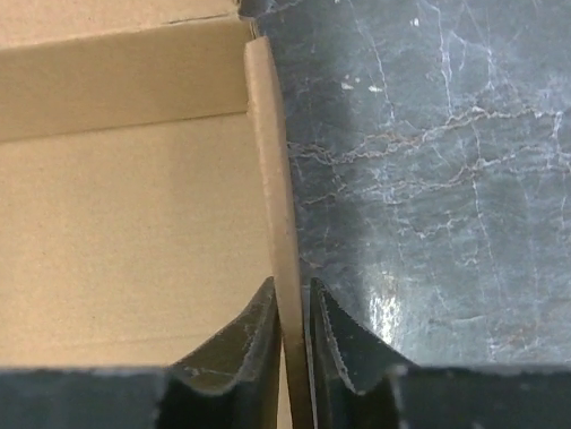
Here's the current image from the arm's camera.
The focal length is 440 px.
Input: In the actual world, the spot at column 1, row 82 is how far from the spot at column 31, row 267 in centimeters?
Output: About 6.6 centimeters, straight-line.
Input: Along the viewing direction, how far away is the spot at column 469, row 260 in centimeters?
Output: 15.9 centimeters.
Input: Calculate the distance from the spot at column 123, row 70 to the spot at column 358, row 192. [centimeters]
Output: 8.9 centimeters
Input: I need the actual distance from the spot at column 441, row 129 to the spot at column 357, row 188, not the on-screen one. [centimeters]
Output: Estimated: 3.8 centimeters.
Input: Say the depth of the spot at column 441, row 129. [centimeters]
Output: Around 16.1 centimeters.
